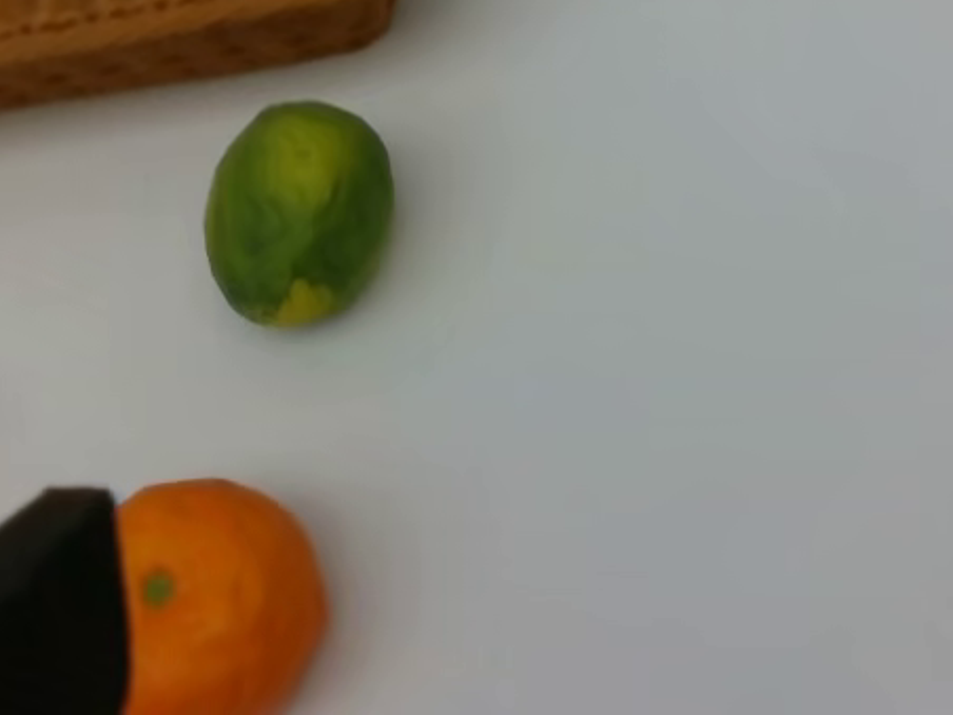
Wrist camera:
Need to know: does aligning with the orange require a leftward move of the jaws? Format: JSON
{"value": true}
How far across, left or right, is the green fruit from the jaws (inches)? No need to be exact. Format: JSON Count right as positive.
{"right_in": -3}
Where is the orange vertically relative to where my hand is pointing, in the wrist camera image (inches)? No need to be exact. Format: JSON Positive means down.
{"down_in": 6}
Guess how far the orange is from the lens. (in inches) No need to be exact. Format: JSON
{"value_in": 14}
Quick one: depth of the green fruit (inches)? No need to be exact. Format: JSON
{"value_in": 16}
